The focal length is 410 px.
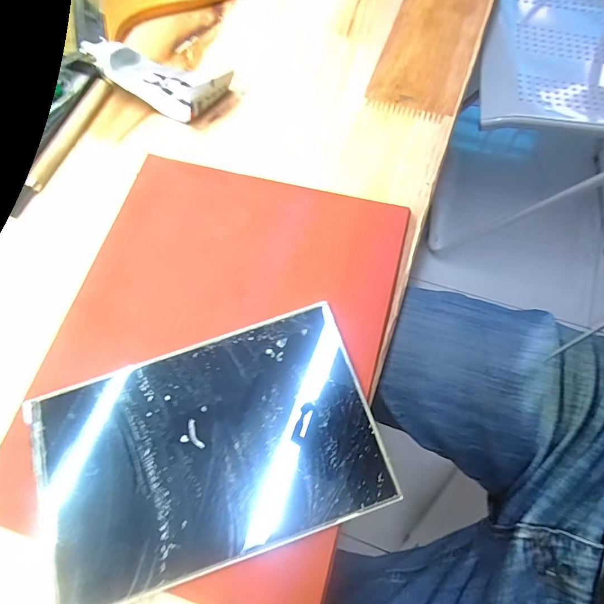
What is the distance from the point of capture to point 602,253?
3.318 ft

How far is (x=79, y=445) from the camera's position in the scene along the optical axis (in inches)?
8.89

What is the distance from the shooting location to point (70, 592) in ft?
0.654

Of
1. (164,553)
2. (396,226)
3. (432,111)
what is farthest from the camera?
(432,111)

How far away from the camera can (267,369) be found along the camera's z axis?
0.238 metres

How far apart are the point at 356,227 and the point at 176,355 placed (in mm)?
141

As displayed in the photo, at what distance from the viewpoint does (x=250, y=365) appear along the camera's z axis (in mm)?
239

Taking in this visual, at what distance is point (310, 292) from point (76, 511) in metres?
0.173

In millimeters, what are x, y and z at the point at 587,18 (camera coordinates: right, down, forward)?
(470, -466, 680)

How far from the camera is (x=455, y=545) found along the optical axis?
1.334ft

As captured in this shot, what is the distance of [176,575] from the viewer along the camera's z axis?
0.202 m

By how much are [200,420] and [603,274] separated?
109.0 centimetres

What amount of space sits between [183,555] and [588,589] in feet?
1.002

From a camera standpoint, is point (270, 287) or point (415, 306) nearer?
point (270, 287)

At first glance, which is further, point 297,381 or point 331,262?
point 331,262

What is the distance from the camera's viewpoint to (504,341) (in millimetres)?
366

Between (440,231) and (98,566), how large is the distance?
97.9 cm

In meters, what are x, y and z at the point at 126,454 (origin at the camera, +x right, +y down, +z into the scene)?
(-0.095, 0.083, 0.223)

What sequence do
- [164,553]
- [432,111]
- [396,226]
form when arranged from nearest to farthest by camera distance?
1. [164,553]
2. [396,226]
3. [432,111]

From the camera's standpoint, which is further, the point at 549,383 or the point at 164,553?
the point at 549,383

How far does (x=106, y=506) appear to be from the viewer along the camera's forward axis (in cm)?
21.3

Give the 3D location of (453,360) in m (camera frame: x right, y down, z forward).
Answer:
(0.133, 0.051, 0.364)

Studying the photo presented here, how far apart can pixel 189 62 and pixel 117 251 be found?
0.180 meters
